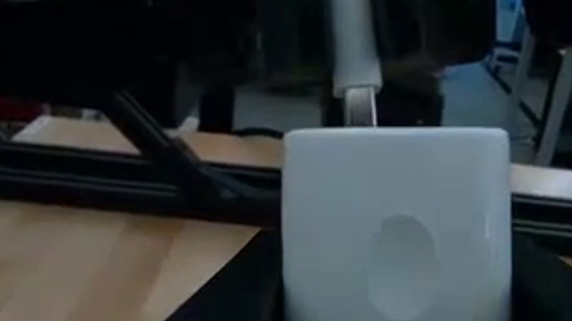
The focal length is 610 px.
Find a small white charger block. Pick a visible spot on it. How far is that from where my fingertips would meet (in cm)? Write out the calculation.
Where the fingertips would meet: at (385, 254), depth ≈ 10.9 cm
Small white charger block: at (393, 191), depth ≈ 8.8 cm
Forward = object depth − fingertip depth = 8.8 − 10.9 = -2.1 cm
Right of the fingertips ≈ -0.1 cm
Down from the fingertips ≈ -1.3 cm
Total distance = √(forward² + right² + down²) = √((-2.1)² + (-0.1)² + (-1.3)²) = 2.5 cm
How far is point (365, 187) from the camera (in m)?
0.088
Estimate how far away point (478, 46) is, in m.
0.165
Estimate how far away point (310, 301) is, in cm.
8.6
